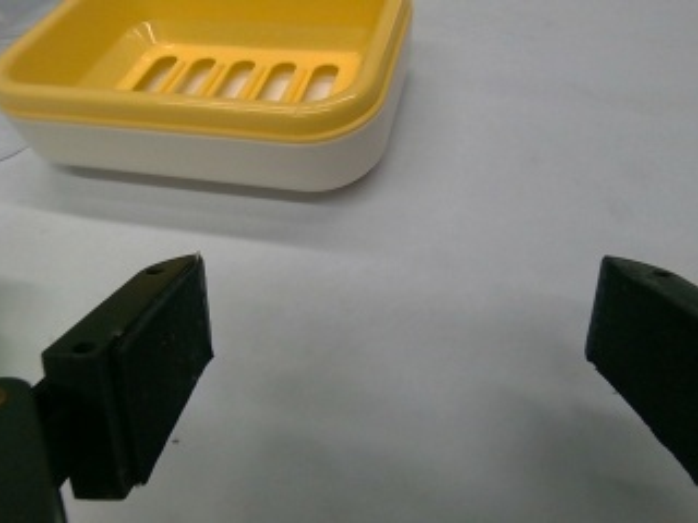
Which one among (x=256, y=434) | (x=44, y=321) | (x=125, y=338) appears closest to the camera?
(x=125, y=338)

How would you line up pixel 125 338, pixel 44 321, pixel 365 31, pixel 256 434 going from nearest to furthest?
pixel 125 338 → pixel 256 434 → pixel 44 321 → pixel 365 31

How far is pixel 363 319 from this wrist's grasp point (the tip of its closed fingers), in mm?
21

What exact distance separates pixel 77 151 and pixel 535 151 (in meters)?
0.154

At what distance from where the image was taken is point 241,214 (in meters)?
0.156

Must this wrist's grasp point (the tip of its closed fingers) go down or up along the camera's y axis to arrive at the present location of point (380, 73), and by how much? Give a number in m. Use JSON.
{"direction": "up", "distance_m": 0.061}

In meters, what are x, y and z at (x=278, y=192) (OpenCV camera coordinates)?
(-0.024, -0.023, 0.160)

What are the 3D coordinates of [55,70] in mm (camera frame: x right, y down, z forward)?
(-105, -68, 170)

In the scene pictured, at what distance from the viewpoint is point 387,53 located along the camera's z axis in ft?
0.469

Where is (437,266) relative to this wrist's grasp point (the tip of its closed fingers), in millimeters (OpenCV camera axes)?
(15, -5, 26)

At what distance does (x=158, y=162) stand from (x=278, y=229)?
44 mm

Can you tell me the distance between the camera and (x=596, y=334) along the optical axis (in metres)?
0.091

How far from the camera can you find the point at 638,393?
0.265 ft

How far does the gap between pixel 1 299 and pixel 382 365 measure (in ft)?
0.385

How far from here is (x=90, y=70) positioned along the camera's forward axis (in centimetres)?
18.4

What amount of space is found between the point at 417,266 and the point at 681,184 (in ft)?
0.299

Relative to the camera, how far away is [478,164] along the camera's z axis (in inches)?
6.34

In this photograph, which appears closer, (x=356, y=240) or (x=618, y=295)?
(x=618, y=295)

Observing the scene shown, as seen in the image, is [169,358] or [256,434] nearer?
[169,358]

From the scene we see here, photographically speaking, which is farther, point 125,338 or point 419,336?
point 419,336

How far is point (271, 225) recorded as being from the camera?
0.500 feet

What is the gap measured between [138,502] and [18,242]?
10.0cm

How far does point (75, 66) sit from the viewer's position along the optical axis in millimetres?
178

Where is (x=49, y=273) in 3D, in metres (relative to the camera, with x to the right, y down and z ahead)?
(-0.093, 0.004, 0.149)

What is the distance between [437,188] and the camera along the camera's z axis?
156 millimetres

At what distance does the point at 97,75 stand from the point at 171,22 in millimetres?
41

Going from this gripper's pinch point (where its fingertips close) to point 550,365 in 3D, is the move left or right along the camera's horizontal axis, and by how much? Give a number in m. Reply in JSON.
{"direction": "right", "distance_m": 0.040}
